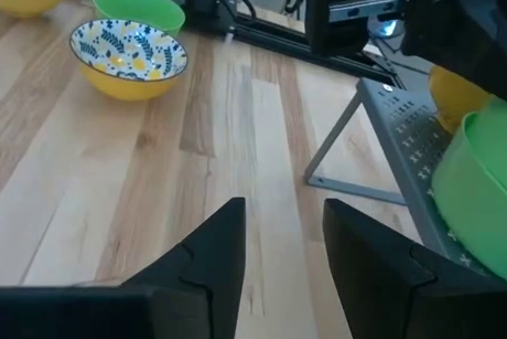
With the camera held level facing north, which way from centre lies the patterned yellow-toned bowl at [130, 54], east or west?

West

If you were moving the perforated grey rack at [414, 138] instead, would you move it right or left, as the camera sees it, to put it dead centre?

Left

